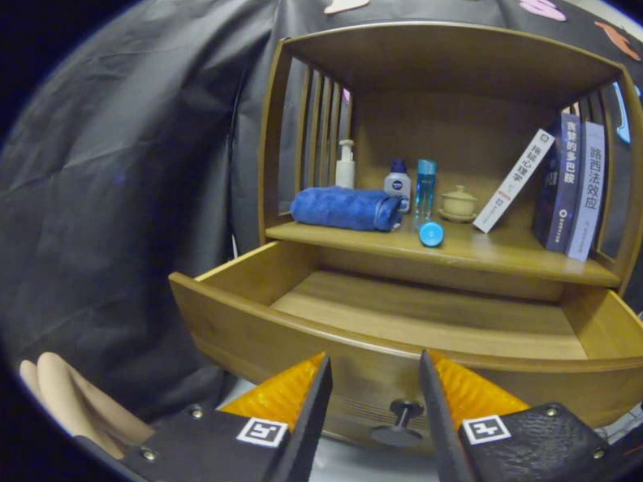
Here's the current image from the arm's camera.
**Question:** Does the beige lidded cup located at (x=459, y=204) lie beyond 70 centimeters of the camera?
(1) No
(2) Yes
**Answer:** 1

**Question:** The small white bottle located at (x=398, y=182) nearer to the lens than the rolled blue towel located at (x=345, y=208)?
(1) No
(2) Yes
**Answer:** 1

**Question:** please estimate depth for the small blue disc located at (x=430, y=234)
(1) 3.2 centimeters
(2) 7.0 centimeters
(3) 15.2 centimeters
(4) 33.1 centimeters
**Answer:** 4

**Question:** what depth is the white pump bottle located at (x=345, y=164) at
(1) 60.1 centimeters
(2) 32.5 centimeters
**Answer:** 1

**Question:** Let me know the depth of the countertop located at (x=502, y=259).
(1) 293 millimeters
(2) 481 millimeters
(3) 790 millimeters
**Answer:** 1

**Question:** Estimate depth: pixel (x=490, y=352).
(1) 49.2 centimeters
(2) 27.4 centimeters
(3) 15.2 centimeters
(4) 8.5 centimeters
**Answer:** 2

